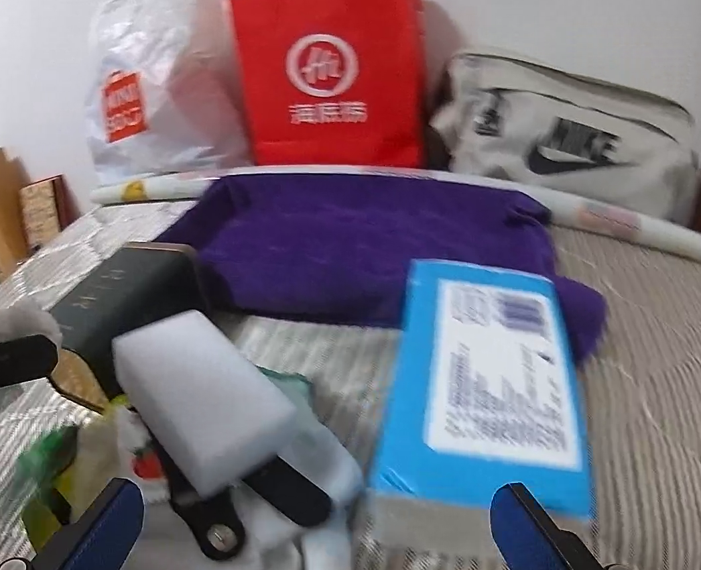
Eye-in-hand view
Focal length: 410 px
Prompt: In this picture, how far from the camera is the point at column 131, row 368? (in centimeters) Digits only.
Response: 16.3

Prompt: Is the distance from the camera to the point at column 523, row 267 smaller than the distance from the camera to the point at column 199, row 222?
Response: yes

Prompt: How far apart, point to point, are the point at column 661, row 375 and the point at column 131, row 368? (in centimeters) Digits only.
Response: 34.6

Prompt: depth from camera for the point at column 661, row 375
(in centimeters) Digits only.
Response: 24.3

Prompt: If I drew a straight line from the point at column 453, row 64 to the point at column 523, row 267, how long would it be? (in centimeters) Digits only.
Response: 30.9

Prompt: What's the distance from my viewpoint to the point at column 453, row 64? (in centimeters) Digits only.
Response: 46.3

